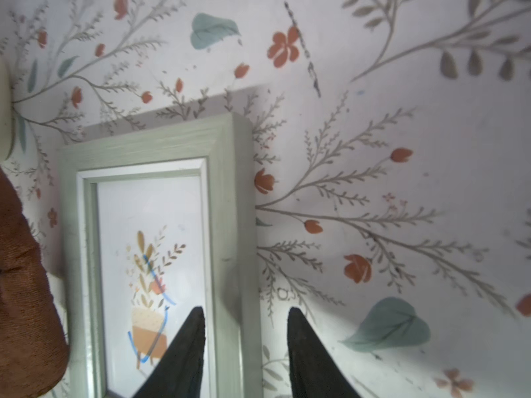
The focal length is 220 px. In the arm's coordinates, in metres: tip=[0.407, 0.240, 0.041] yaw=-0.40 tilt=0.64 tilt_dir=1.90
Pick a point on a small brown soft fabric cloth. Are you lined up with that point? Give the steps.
Small brown soft fabric cloth: at (13, 351)
Spot straight below the gripper: (267, 298)
Error right in the picture ≈ -0.151 m
Error up in the picture ≈ -0.042 m
Picture right, in the arm's axes = (cos(yaw), sin(yaw)) = (cos(-0.40), sin(-0.40)) = (0.921, -0.389)
Picture up, in the arm's axes = (-sin(yaw), cos(yaw)) = (0.389, 0.921)
Move = error right * picture right + error up * picture up = -0.151 * (0.921, -0.389) + (-0.042) * (0.389, 0.921) = (-0.155, 0.020) m
Target = tip + move = (0.407, 0.240) + (-0.155, 0.020) = (0.252, 0.260) m
Length of the move = sqrt((-0.155)^2 + 0.020^2) = 0.156 m
Lined up (within 0.02 m)? 0.156 >= 0.02, so no
